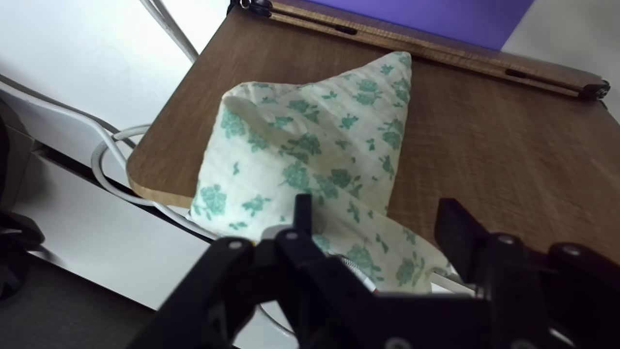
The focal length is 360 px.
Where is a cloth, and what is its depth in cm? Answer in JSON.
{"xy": [290, 165], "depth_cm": 16.5}
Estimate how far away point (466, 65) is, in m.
0.35
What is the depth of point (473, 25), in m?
0.38
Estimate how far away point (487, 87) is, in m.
0.35
